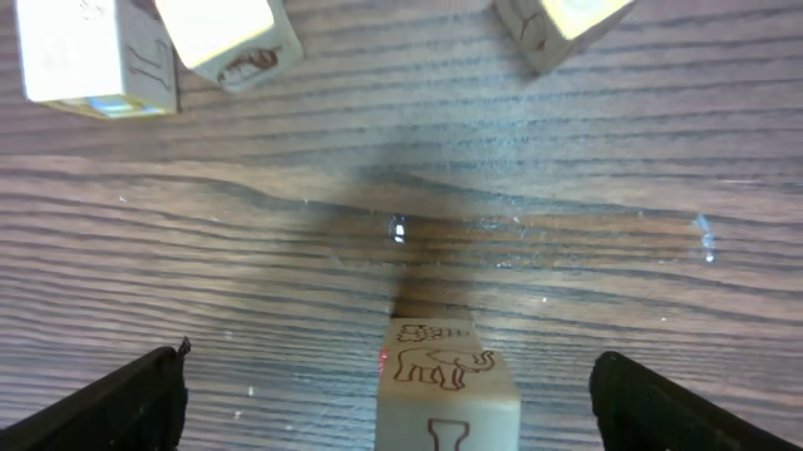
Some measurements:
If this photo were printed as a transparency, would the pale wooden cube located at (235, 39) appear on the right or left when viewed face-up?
Left
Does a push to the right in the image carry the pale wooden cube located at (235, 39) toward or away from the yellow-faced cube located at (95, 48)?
Away from
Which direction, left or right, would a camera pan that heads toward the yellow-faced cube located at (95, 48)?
Left
